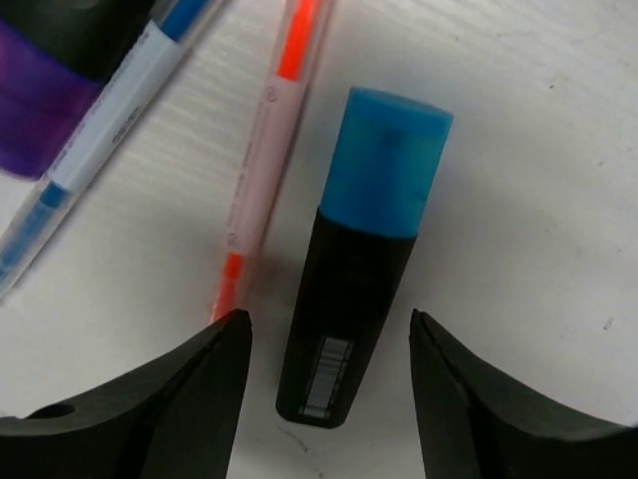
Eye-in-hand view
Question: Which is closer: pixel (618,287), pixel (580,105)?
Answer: Should be pixel (580,105).

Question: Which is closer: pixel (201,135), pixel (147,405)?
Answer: Should be pixel (147,405).

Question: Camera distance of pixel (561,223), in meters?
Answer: The depth is 0.141 metres.

